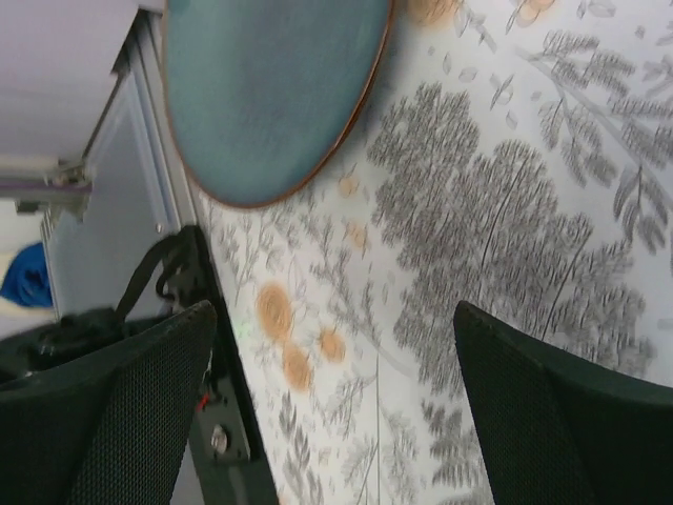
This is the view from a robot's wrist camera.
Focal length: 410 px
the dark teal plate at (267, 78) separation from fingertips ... 17 centimeters
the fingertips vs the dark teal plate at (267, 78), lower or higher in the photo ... lower
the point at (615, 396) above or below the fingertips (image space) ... below
